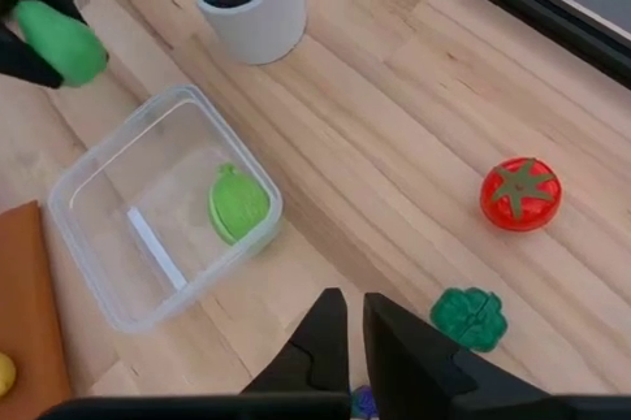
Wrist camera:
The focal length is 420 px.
### Once the picture is rotated 180 degrees, which would have the larger top-origin y pixel value, the dark green toy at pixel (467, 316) or the red tomato at pixel (522, 186)? Answer in JSON.
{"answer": "the red tomato"}

### If the image were rotated 180 degrees, which side would the red tomato at pixel (522, 186) be on, left or right? Answer in JSON.
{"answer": "left"}

### If grasping right here misses the dark green toy, should the retry be further to the right or left in the camera view? Answer in JSON.
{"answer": "right"}

### Which word, left or right, makes 'the red tomato at pixel (522, 186) is not to the ___ of the gripper' false from the camera's view? Answer in JSON.
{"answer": "right"}

### If a printed copy of the photo were rotated by 180 degrees once, where would the dark green toy be, left or right? Answer in JSON.
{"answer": "left"}

